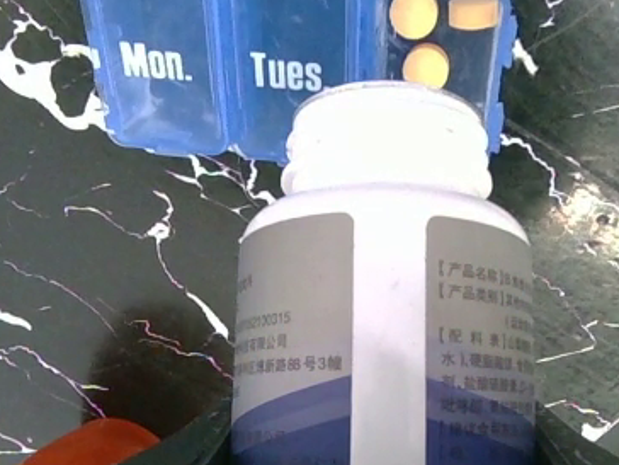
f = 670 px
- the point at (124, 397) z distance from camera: 0.233 m.
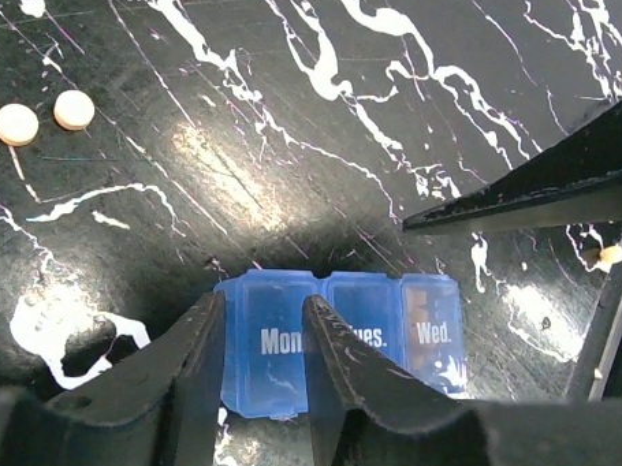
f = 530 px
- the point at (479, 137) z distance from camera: 0.244 m.
